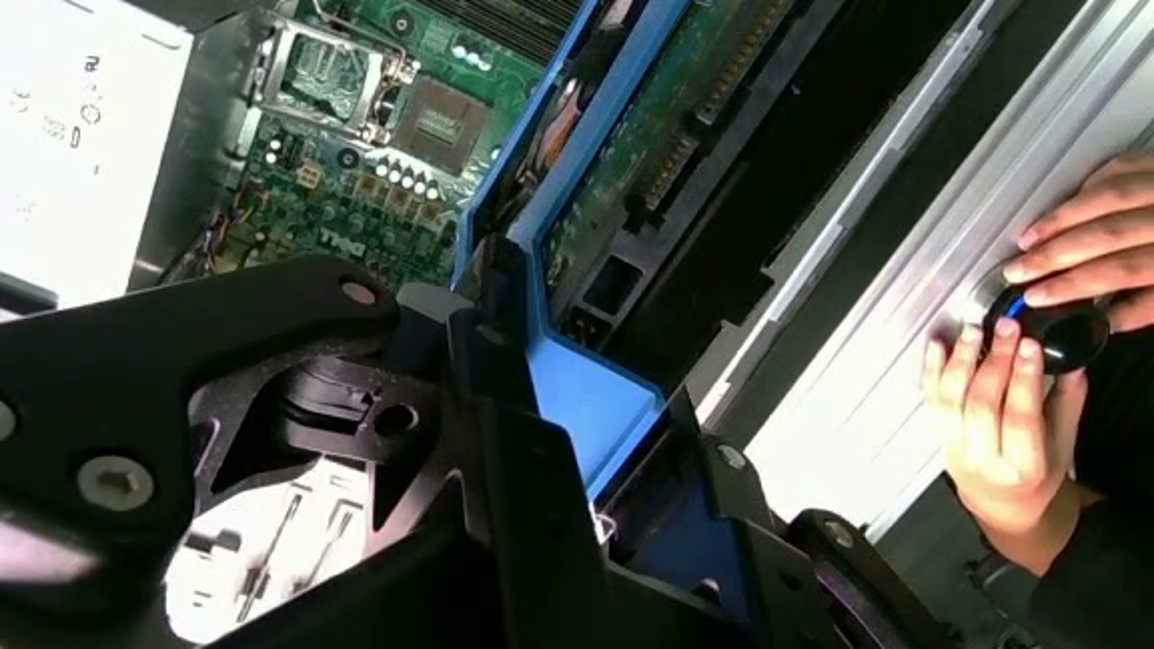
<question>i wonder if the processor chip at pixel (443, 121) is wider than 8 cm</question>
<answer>No.</answer>
